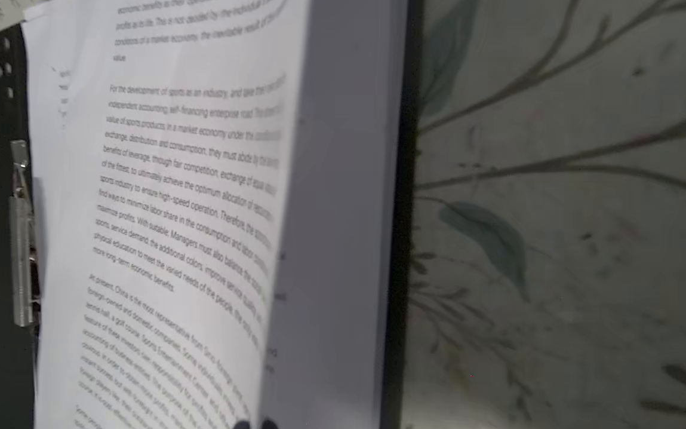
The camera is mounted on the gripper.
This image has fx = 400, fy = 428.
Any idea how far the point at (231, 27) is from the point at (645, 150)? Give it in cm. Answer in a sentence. The direct distance between the point at (231, 27) and the point at (645, 150) works out to 11.9cm.
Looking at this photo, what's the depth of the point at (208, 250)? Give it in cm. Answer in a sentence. The distance between the lens and the point at (208, 250) is 15.0cm.
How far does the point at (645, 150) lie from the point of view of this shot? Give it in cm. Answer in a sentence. From the viewpoint of this photo, the point at (645, 150) is 9.7cm away.
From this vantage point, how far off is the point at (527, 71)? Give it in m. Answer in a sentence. The point at (527, 71) appears at a camera distance of 0.104m.
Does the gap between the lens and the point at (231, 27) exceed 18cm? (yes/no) no
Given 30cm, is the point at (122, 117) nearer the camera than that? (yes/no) yes
